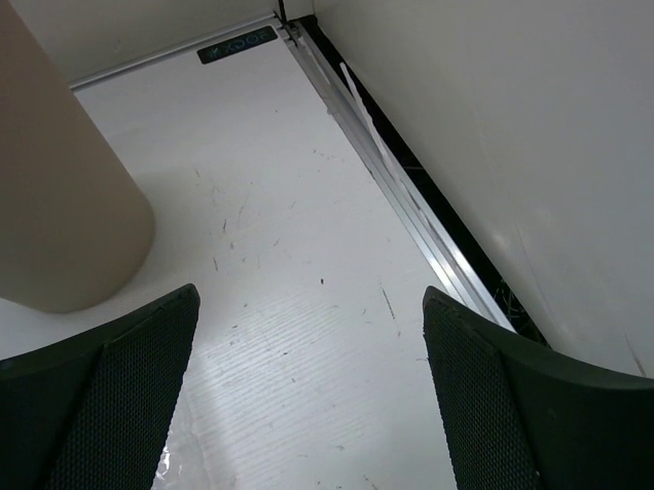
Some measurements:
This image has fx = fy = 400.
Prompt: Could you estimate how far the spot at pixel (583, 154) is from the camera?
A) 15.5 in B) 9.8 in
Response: B

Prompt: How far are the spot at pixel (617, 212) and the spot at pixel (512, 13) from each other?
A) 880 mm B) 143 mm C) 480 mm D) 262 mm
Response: B

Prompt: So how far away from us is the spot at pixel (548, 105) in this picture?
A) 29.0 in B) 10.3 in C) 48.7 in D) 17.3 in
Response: B

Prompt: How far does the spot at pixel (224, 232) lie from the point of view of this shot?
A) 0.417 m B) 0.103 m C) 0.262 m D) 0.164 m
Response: A

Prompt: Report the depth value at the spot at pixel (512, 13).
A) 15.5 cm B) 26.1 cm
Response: B

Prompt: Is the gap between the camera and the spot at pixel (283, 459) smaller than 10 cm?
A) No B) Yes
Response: A

